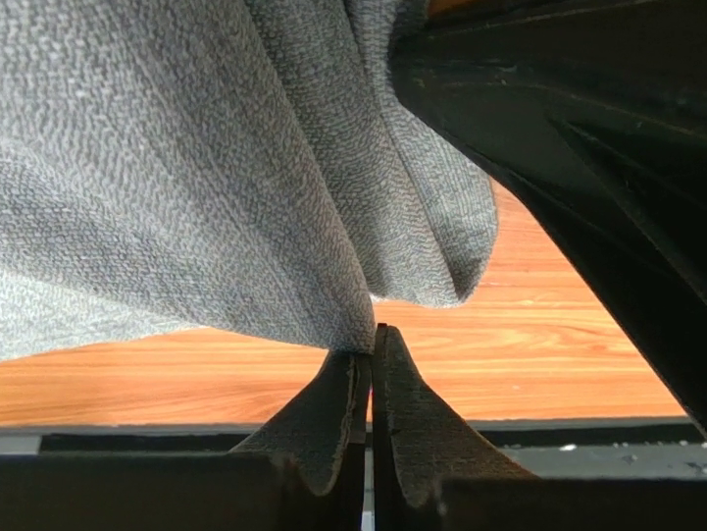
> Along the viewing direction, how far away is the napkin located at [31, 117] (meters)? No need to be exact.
Around 0.09 m.
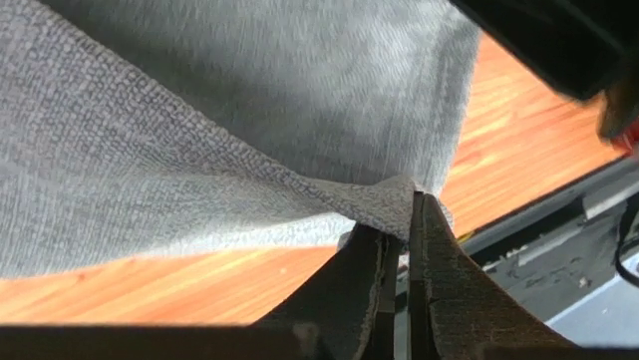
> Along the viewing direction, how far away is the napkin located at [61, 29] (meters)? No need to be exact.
Around 0.14 m.
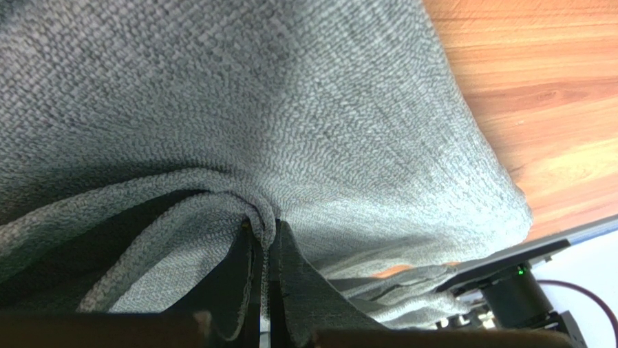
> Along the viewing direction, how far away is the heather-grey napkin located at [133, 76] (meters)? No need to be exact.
Around 0.07 m.
